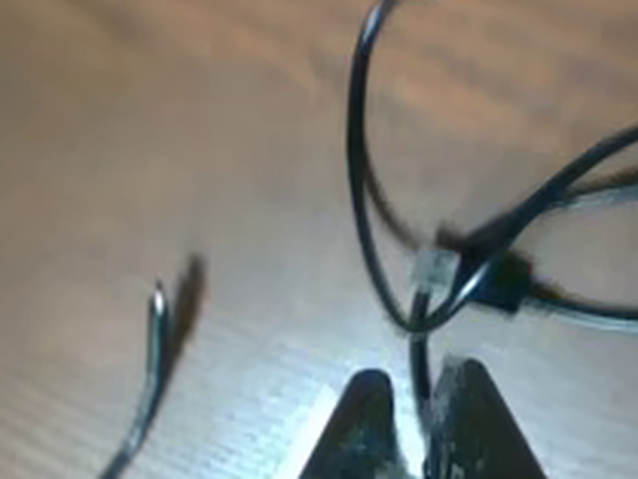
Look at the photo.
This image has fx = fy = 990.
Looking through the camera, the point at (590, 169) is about 28.9 cm away.
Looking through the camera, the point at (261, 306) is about 32.8 cm away.
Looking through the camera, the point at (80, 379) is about 35.3 cm away.
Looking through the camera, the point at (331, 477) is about 7.7 cm away.
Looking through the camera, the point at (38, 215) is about 35.4 cm away.
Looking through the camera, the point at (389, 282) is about 31.3 cm away.
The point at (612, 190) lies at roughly 28.7 cm from the camera.
